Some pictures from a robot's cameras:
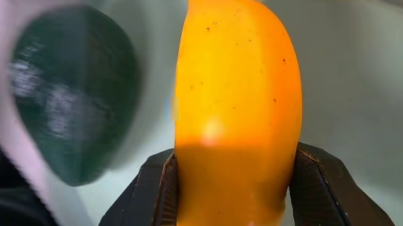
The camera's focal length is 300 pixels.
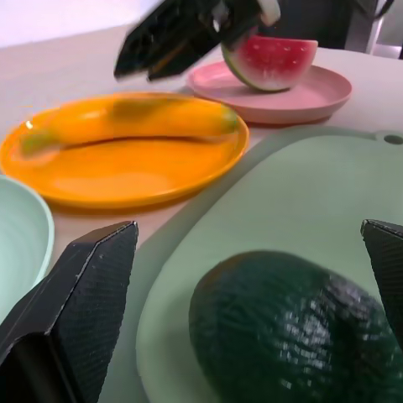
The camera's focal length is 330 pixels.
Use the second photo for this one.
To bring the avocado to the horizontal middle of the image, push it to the left.
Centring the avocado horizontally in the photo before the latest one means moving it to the right.
